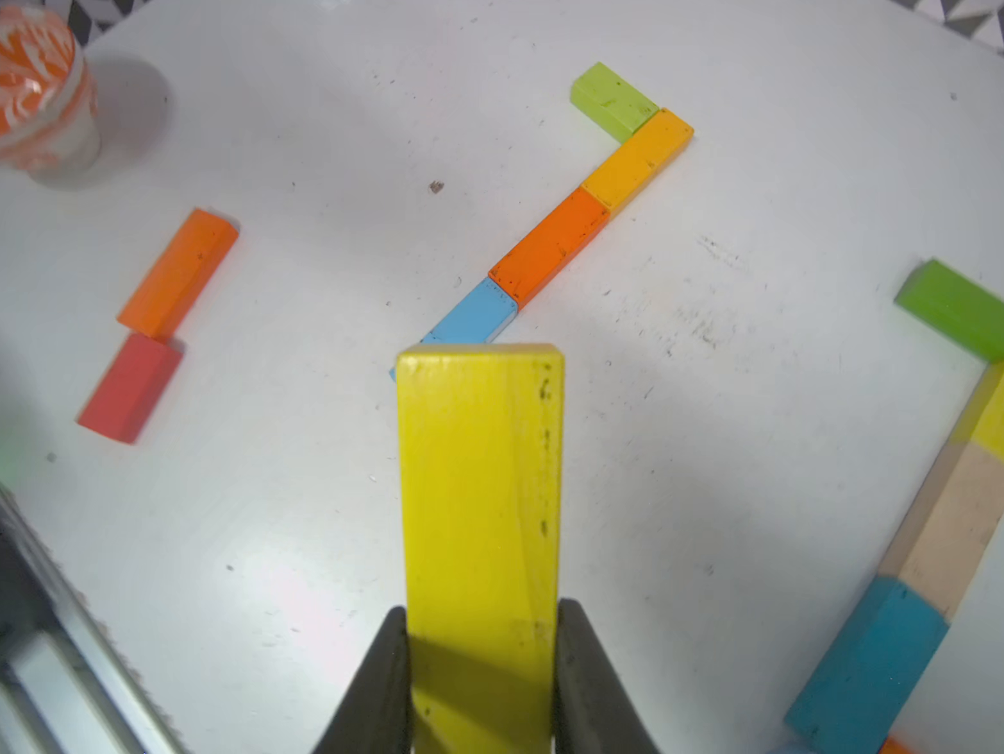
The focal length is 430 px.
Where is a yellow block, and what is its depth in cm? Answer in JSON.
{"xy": [479, 484], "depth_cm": 7.5}
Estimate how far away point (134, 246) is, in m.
0.30
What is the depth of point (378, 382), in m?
0.27
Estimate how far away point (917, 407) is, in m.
0.26
